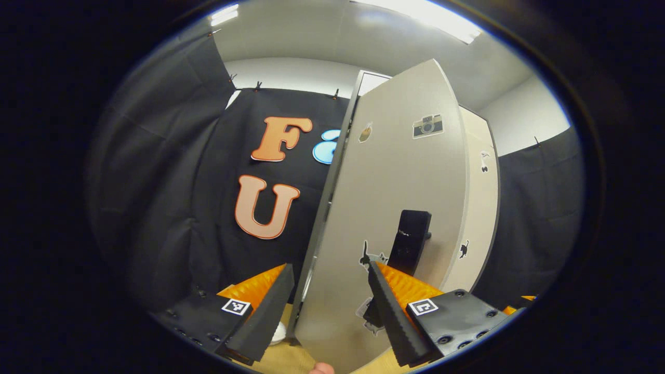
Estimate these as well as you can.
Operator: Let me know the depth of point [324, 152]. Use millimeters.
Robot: It's about 742 millimeters away.
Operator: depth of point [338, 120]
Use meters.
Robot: It's roughly 0.784 meters from the lens.
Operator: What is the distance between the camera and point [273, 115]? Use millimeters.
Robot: Point [273, 115] sits about 765 millimeters away.
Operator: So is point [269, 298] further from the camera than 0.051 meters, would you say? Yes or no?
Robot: Yes
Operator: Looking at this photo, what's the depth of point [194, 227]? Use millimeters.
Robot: The camera is 675 millimeters from point [194, 227].
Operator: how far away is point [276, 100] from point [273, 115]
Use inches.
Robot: Somewhere around 5.1 inches.
